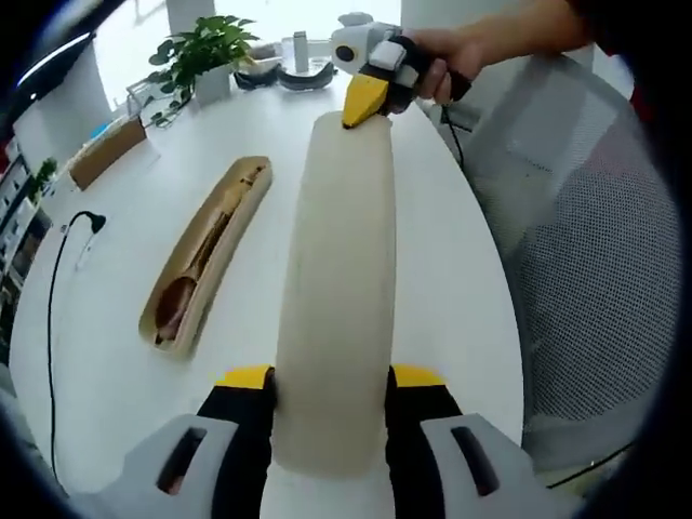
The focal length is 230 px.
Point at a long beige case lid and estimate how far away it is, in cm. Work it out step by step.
Position in the image: (335, 249)
Opposite edges: (283, 291), (393, 299)
Size in the image = sqrt((393 - 283)**2 + (299 - 291)**2) = 110 px
Real size ~ 5.3 cm
Depth = focal length * real size / size in the image = 230 * 5.3 / 110 = 11.1 cm
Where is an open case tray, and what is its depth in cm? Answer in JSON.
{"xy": [205, 254], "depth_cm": 18.3}
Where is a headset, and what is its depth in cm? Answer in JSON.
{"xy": [287, 74], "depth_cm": 46.4}
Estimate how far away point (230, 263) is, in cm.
19.3
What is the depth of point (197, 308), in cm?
15.4
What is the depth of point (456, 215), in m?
0.232
